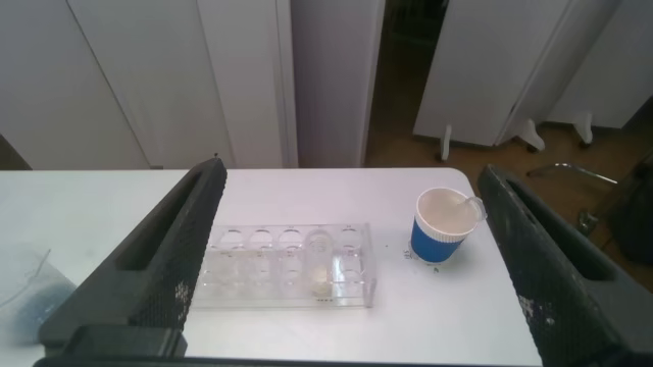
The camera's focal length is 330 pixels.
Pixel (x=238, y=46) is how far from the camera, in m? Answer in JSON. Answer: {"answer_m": 0.99}
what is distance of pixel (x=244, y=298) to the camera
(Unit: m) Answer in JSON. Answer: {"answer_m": 0.42}
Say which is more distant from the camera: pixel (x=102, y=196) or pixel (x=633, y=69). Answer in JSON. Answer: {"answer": "pixel (x=633, y=69)"}
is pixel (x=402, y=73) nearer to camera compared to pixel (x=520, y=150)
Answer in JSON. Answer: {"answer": false}
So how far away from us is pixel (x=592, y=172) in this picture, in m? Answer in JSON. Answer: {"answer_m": 1.44}
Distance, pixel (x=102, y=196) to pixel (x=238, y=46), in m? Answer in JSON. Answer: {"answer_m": 0.64}
